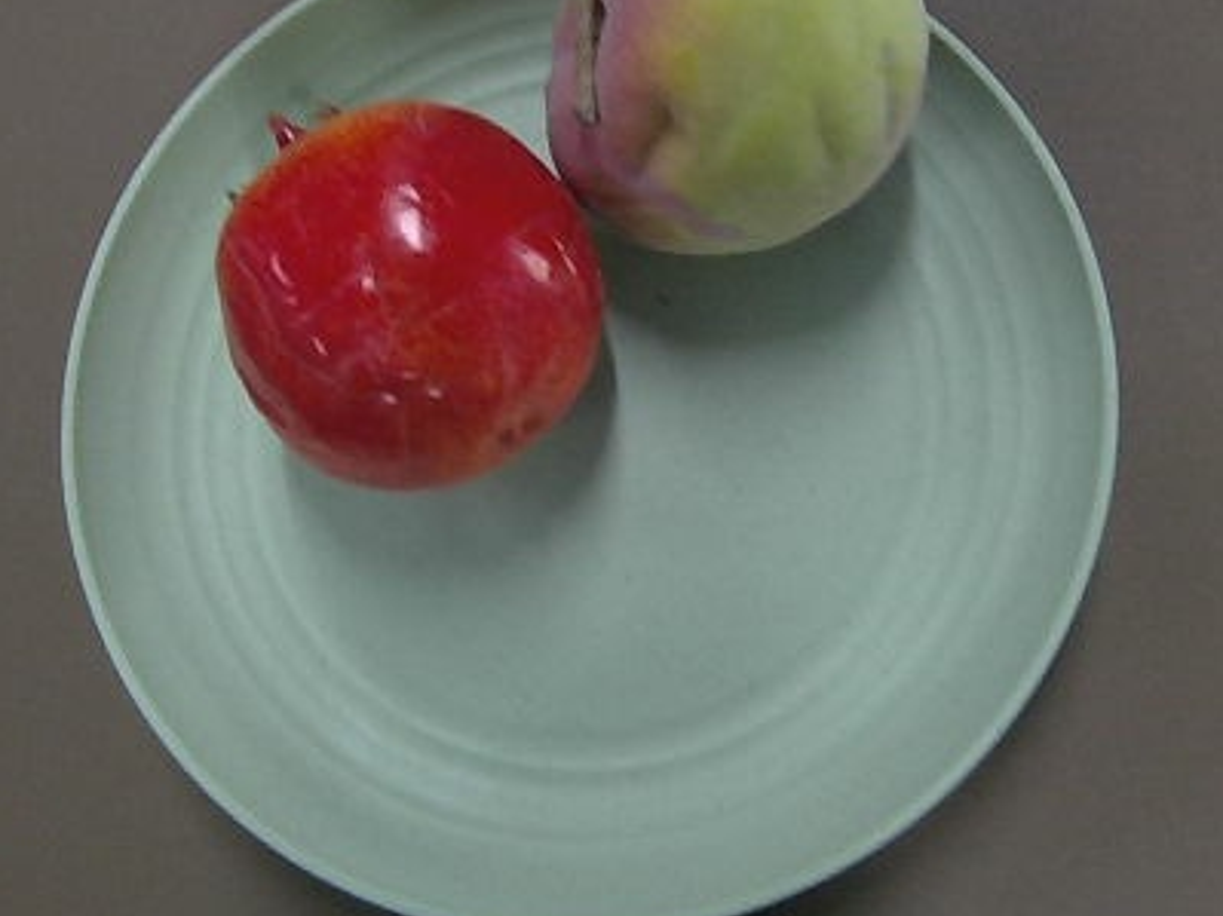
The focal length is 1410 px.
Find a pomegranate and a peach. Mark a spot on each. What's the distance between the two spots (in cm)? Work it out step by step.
Pomegranate: at (412, 292), depth: about 27.0 cm
Peach: at (743, 50), depth: about 26.5 cm
Gap in the image plane: about 7.7 cm
Depth gap = 27.0 - 26.5 = 0.5 cm
Distance = sqrt(gap in the image plane^2 + depth gap^2) = sqrt(7.7^2 + 0.5^2) = 7.7 cm
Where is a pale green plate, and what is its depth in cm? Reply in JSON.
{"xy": [681, 693], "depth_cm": 31.4}
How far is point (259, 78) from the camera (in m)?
0.325
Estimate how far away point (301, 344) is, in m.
0.272
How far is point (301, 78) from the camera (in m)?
0.329
